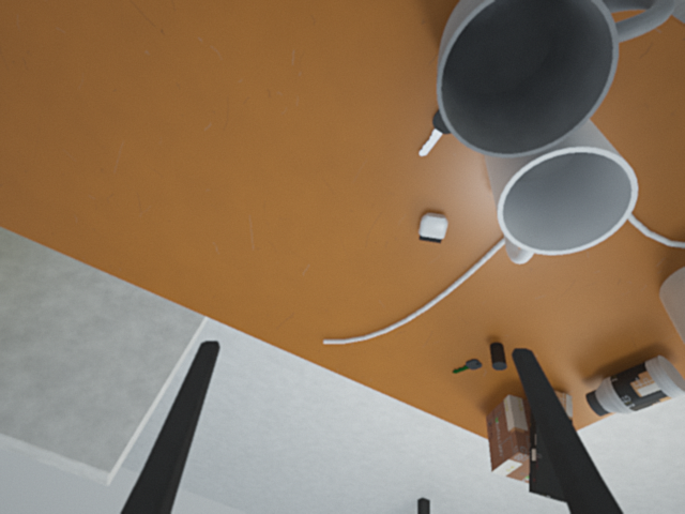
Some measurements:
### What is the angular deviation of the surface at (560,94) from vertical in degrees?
2

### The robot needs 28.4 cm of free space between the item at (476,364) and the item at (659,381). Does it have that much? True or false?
False.

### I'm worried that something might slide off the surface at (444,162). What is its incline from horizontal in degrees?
0

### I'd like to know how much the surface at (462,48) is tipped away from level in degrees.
0

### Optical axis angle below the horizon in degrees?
49

